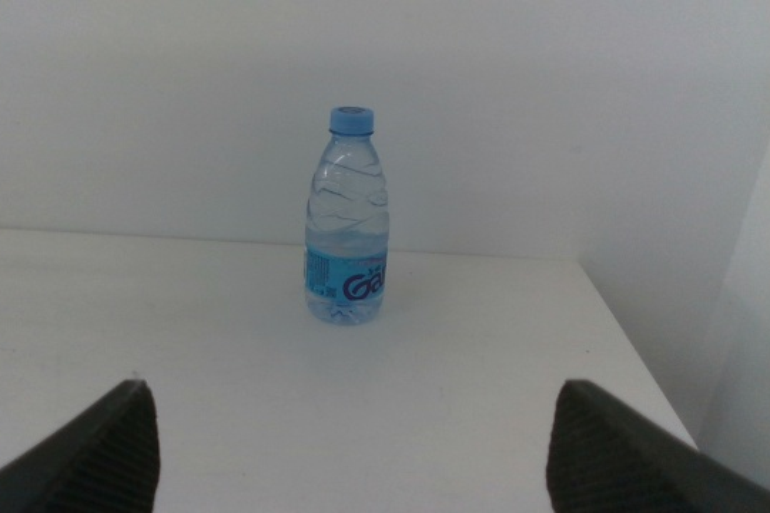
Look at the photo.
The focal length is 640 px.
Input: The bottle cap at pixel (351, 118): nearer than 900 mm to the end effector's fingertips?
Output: yep
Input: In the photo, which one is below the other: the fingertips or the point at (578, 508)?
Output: the point at (578, 508)
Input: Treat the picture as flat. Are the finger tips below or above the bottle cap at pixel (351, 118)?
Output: below
